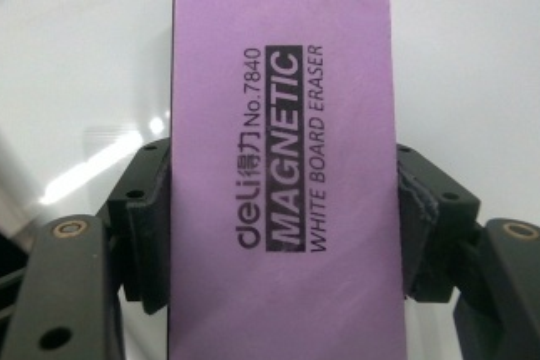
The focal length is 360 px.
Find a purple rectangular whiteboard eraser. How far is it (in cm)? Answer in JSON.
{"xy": [288, 330], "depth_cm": 9.0}
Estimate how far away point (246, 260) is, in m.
0.09
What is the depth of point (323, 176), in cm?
9.4
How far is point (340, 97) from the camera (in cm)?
9.6
